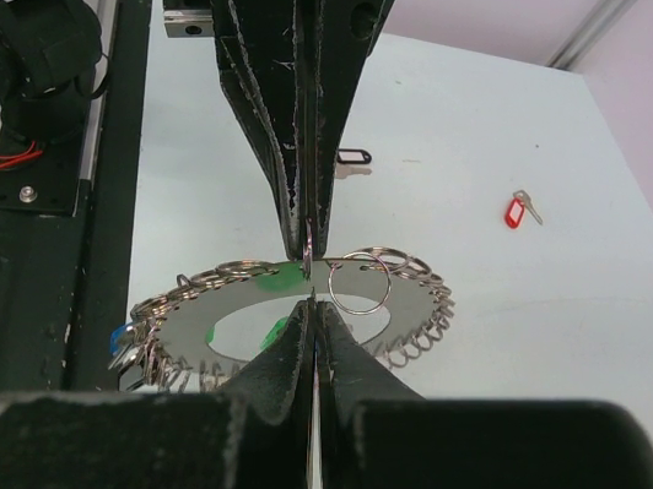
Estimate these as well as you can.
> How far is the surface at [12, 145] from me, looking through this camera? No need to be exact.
43 centimetres
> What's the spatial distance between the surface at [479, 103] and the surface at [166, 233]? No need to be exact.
49 centimetres
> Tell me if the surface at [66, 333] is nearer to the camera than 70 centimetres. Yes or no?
Yes
